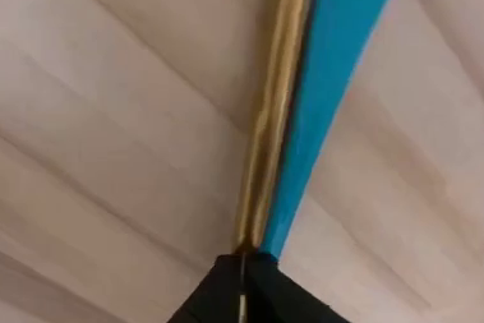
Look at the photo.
[request] Which way should the gripper move sideways to get away from the blue handle seen at (303, 171), left or right? Answer in JSON.
[reply] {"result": "left"}
[request] On screen, relative to the blue handle seen at (303, 171), is the slim gold handle seen at (247, 229) up or down? Answer in JSON.
[reply] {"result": "down"}
